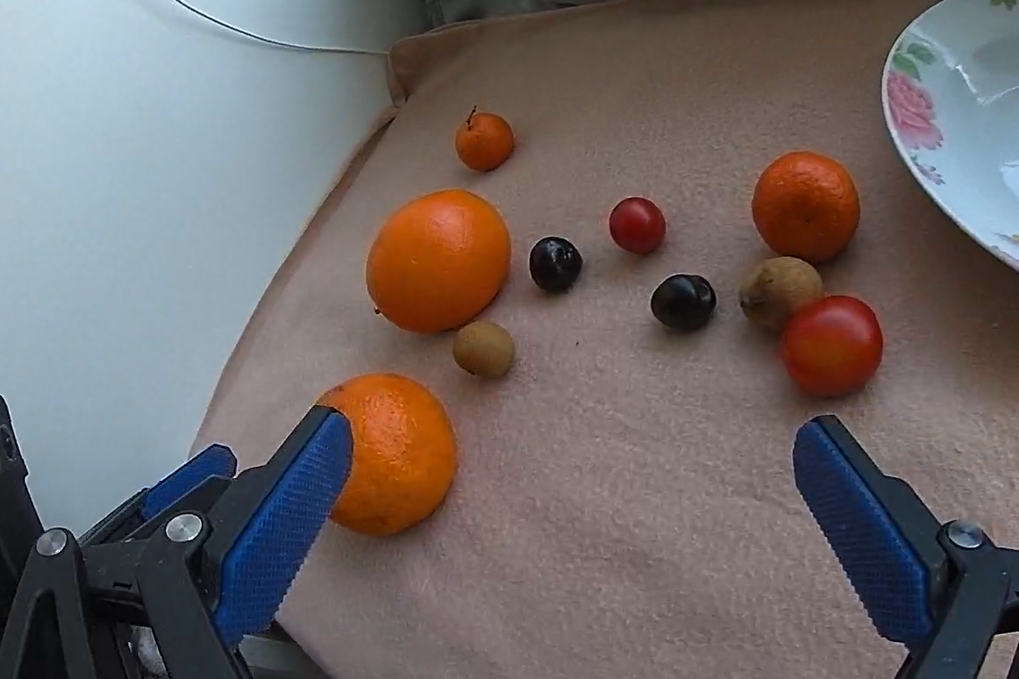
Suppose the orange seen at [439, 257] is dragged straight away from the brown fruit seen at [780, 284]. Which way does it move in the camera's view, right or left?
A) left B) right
A
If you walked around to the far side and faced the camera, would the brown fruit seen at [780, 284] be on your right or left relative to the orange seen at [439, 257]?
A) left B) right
A
